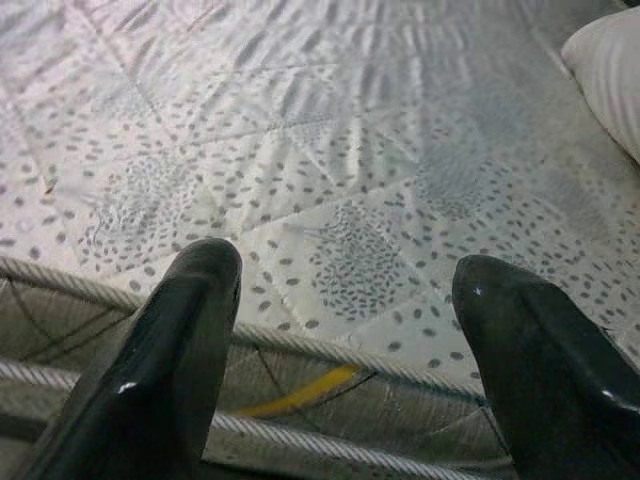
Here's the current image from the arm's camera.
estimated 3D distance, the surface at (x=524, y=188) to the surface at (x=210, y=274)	38.3 cm
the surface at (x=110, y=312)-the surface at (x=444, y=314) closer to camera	the surface at (x=110, y=312)
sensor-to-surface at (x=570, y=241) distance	35.3 cm
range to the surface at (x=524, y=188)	39.1 cm
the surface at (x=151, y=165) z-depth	29.9 cm
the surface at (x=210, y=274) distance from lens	7.8 cm
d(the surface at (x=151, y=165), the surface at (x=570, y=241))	35.0 cm
